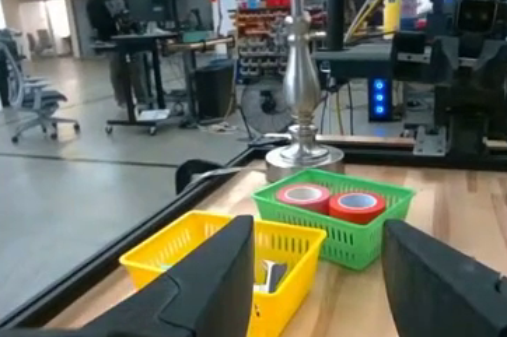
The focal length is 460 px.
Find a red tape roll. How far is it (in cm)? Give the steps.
Location: (355, 207)
Endpoints: (329, 208), (384, 208)
Apparent size = 384 - 329 = 55 px
Physical size: about 5.9 cm
Distance from the camera = focal length * physical size / apparent size = 460 * 5.9 / 55 = 49.3 cm
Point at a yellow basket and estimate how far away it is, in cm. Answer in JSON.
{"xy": [287, 244], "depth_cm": 44.6}
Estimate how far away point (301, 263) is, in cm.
39.2
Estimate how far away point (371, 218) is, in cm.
48.7
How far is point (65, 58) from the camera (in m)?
5.215
